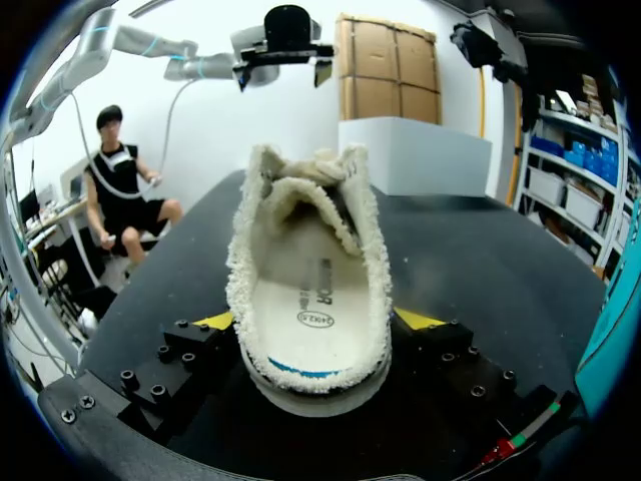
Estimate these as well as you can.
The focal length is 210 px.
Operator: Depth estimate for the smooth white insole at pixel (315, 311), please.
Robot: 0.10 meters
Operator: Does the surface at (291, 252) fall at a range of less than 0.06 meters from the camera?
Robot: no
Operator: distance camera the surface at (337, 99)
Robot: 1.29 meters
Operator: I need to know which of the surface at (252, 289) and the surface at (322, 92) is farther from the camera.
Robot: the surface at (322, 92)
